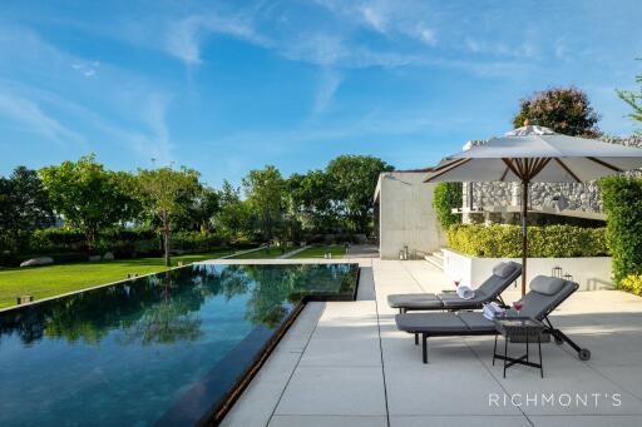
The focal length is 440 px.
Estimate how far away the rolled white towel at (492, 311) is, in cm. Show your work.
Endpoints: (481, 310), (504, 310)
Physical size ≈ 28.2 cm
Size in pixels = 504 - 481 = 23 px
Distance from the camera = focal length * physical size / size in pixels = 440 * 28.2 / 23 = 539.5 cm
